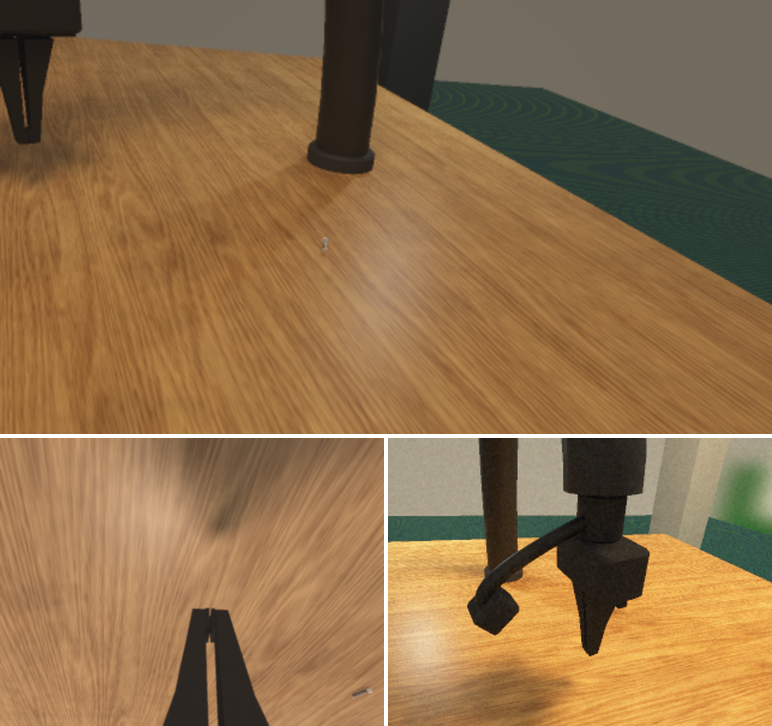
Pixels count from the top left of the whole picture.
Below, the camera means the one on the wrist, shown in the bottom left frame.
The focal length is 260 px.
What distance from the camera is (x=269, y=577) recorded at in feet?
0.621

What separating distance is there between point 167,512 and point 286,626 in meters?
0.149

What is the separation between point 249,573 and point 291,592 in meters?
0.042

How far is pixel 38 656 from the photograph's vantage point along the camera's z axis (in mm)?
253

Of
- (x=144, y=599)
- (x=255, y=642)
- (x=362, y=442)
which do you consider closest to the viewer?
(x=362, y=442)

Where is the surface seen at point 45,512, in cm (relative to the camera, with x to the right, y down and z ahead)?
(-8.7, -4.1, 15.1)

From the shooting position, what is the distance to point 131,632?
9.05 inches

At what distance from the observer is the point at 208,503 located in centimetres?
14.9

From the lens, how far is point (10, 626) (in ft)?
0.726

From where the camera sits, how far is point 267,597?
20.4 cm

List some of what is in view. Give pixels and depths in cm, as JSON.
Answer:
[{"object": "bolt", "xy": [362, 692], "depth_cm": 31.3}]

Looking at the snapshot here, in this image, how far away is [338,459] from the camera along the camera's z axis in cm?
13.4

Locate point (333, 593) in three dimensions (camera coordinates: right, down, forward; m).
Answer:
(0.112, 0.009, 0.202)

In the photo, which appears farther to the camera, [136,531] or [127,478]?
[136,531]

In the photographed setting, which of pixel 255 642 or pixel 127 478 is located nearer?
pixel 127 478

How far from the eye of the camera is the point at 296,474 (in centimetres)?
13.9

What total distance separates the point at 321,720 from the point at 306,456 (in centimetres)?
39.4

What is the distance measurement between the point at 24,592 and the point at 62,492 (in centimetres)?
9.5
